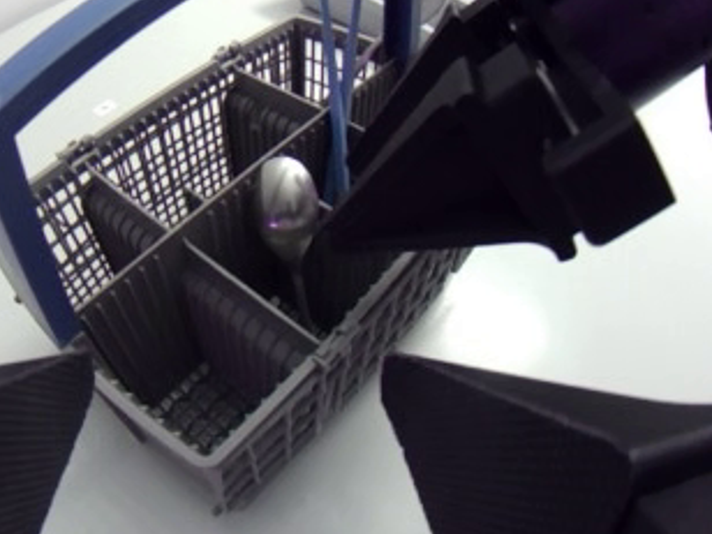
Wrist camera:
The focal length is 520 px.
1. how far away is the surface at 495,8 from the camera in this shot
6.4 inches
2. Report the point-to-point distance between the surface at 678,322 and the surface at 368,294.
11.1 inches
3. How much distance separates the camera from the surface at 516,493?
2.8 inches
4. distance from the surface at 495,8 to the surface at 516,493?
6.1 inches
